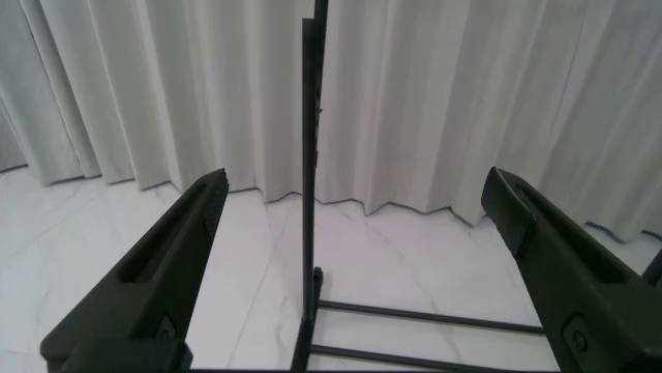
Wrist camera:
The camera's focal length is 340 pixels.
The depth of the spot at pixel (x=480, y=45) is 106.1 cm.
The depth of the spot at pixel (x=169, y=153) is 135.2 cm.
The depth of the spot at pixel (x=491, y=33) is 104.3 cm.
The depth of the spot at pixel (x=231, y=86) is 121.4 cm.
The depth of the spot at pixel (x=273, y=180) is 136.2 cm.
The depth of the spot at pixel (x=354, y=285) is 103.4 cm.
